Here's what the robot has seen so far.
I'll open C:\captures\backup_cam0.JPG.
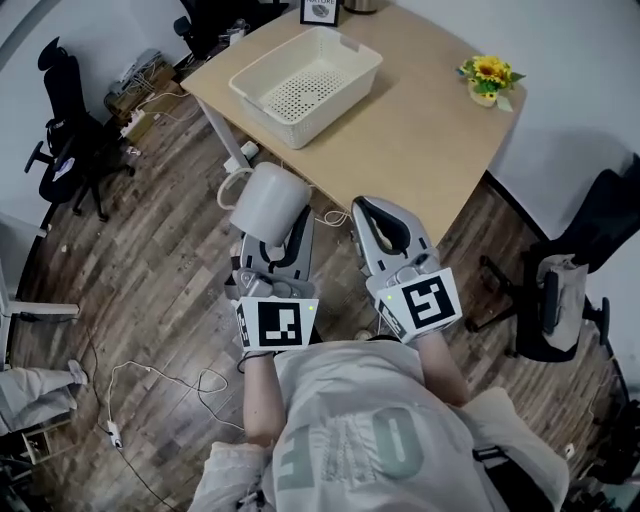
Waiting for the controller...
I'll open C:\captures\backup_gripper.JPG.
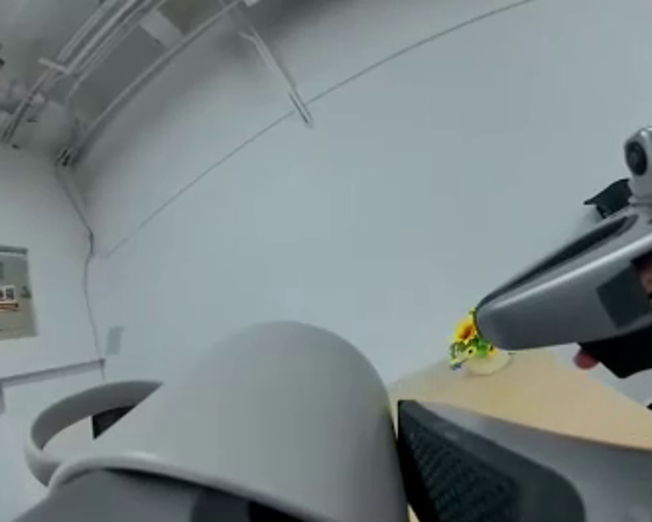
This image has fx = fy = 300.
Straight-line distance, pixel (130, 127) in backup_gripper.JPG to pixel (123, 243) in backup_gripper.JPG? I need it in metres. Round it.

0.8 m

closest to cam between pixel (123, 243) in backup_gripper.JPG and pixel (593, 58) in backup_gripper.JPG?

pixel (593, 58) in backup_gripper.JPG

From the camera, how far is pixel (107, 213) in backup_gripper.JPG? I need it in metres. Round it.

1.9 m

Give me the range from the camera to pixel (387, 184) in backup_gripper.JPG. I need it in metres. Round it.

1.3 m

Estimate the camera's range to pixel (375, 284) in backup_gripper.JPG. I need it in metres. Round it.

1.3 m

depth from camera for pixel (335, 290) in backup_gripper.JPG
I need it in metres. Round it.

1.3 m

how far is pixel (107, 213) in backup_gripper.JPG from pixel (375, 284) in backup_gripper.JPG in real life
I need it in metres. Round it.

1.9 m

